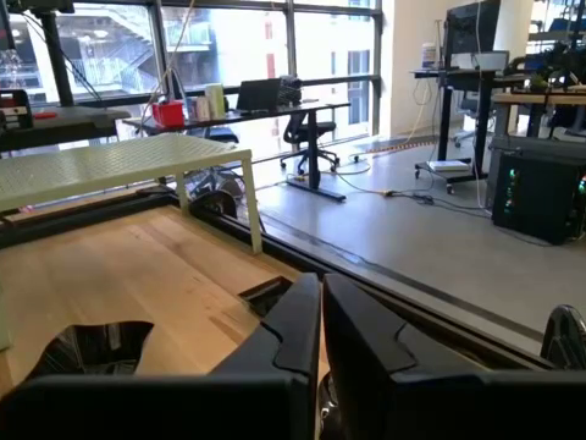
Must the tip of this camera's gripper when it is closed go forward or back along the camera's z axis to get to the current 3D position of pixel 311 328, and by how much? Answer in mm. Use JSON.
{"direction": "back", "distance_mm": 36}

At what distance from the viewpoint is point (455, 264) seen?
2280 mm

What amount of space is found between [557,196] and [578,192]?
10.6 centimetres

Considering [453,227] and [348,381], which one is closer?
[348,381]

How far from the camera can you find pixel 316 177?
3734 millimetres

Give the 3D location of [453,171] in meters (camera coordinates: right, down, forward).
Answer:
(1.459, -0.438, 3.607)

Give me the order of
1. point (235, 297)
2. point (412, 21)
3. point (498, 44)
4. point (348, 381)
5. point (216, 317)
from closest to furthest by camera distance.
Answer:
point (348, 381), point (216, 317), point (235, 297), point (498, 44), point (412, 21)

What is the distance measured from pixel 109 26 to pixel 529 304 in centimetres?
366.2

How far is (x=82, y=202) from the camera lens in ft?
2.546

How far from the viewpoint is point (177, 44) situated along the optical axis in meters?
3.455

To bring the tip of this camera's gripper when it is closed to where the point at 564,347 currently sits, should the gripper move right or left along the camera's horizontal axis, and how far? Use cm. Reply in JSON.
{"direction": "right", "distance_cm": 21.2}

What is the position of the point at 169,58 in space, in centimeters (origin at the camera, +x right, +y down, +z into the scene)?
(-112.2, -146.2, 354.4)

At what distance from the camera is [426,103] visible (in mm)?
4832

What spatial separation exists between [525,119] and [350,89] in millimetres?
2081

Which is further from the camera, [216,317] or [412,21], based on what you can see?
[412,21]

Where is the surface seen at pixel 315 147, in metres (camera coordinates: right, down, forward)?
(0.203, -0.656, 3.585)

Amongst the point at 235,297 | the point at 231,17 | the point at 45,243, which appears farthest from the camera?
the point at 231,17

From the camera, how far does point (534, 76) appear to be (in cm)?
248.3

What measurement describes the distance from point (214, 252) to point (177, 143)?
0.165 metres

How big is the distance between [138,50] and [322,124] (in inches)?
69.53

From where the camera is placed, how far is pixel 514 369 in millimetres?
327

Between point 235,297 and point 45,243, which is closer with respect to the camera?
point 235,297

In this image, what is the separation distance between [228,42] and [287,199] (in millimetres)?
1663

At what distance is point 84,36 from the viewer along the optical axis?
325.5 cm

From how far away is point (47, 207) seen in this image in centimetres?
75.3

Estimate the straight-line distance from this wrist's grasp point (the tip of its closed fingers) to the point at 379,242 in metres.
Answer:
2.573

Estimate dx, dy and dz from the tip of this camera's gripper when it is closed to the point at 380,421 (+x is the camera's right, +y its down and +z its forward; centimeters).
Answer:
(0.5, 1.3, -4.8)
